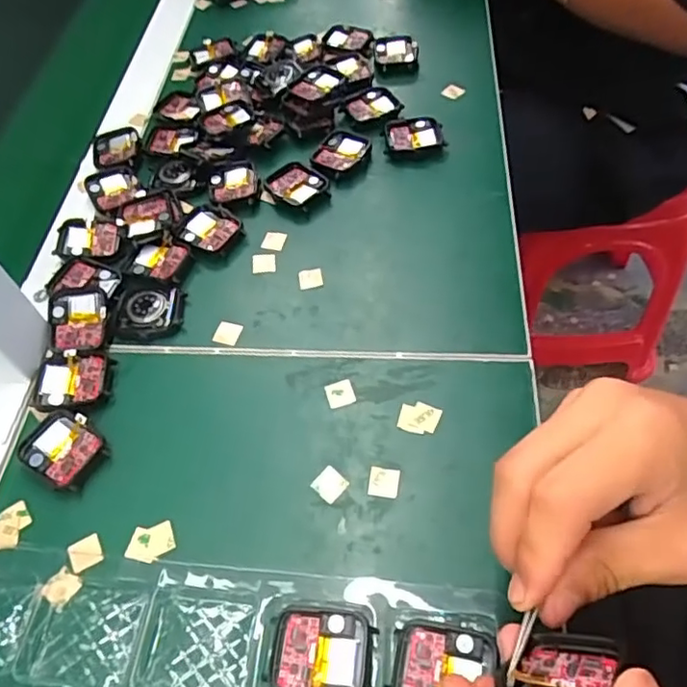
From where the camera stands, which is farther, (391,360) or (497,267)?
(497,267)

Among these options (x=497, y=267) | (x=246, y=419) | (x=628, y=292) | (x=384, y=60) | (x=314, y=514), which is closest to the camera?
(x=314, y=514)

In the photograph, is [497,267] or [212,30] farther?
[212,30]

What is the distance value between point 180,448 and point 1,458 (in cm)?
10.5

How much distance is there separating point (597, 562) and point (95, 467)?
25.7 centimetres

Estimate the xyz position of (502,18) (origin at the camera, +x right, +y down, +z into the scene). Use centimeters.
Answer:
(18.2, -37.2, 68.1)

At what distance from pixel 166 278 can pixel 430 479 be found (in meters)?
0.22

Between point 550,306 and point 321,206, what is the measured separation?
101.4 centimetres

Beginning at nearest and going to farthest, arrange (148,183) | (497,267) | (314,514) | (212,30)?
(314,514) < (497,267) < (148,183) < (212,30)

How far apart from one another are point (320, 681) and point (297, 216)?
292 mm

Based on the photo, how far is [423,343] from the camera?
1.213 feet

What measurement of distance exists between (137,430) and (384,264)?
19.2 cm

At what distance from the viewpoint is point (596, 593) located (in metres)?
0.23

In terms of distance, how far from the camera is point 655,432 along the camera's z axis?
0.686 feet

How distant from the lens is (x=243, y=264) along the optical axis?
41.9cm

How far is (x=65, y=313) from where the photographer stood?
0.38 metres

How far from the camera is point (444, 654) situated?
0.887 ft

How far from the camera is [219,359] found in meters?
0.38

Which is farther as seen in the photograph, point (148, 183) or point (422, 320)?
point (148, 183)

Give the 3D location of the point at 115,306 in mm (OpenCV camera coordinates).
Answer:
(-151, -25, 399)

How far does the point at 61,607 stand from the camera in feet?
0.98

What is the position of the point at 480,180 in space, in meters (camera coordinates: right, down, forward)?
(0.103, -0.123, 0.453)

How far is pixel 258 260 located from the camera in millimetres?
418
